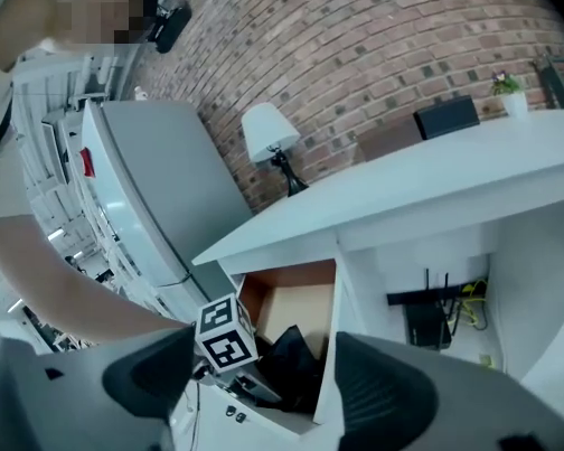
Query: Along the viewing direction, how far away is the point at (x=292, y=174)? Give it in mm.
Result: 662 mm.
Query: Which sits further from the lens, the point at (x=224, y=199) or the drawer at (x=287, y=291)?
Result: The point at (x=224, y=199).
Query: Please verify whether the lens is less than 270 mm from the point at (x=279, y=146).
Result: No.
